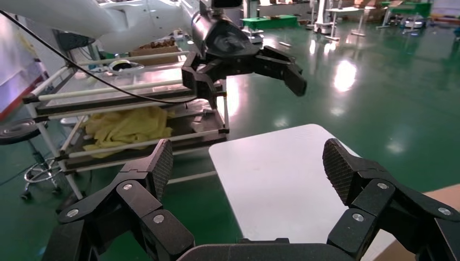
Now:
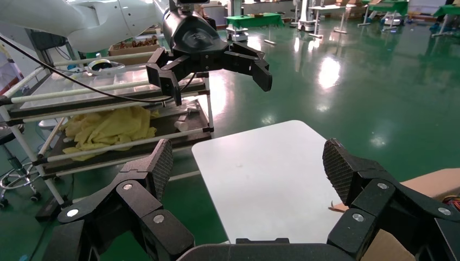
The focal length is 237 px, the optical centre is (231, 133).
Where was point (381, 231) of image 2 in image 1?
hidden
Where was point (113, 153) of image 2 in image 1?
[130, 151]
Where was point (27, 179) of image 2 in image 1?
[49, 174]
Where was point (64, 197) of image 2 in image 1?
[82, 192]
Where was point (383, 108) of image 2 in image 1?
[402, 113]
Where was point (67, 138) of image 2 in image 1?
[87, 136]
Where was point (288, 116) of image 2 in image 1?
[303, 120]
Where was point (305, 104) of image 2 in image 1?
[319, 108]
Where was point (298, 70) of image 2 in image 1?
[313, 73]
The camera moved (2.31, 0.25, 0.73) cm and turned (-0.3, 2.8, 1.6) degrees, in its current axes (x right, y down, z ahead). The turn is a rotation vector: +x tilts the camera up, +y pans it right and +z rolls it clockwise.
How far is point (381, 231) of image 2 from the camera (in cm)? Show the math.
Same point in image 1: hidden, so can't triangulate
Estimated depth ≈ 37.2 cm
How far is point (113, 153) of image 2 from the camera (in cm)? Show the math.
Same point in image 1: (130, 151)
Lens distortion: small
Corrected for the turn = (130, 151) rotated by (0.3, -2.8, -1.6) degrees = (117, 153)
Parallax in x = 117 − 113 = 4 px, too small to triangulate
Estimated depth ≈ 148.5 cm
